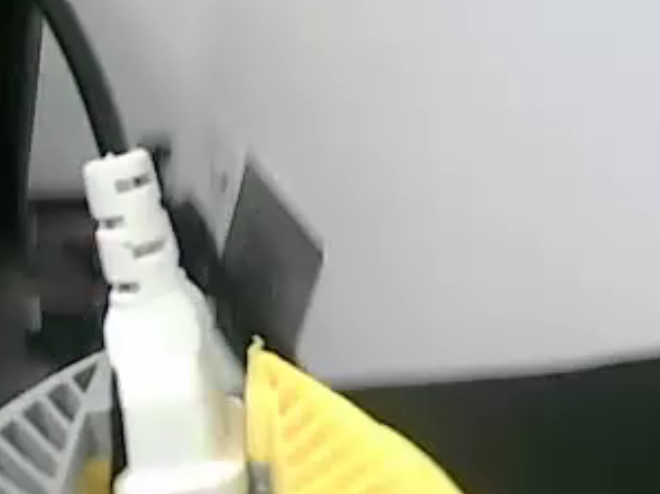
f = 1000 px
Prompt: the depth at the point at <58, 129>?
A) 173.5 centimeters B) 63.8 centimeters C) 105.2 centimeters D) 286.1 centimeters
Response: A) 173.5 centimeters

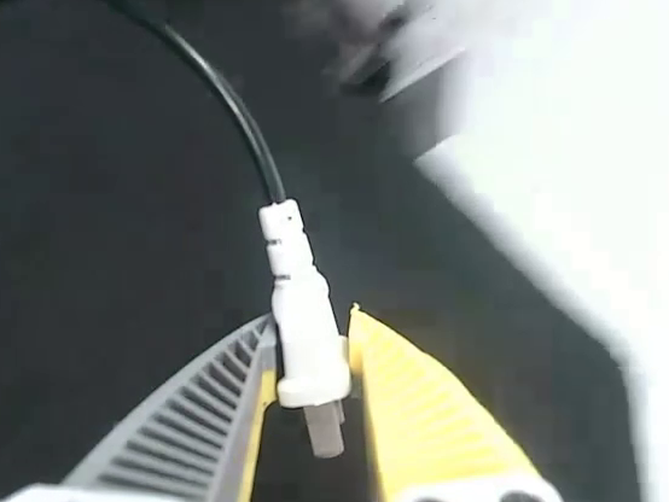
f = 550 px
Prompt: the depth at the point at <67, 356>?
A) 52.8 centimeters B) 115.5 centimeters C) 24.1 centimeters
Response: C) 24.1 centimeters

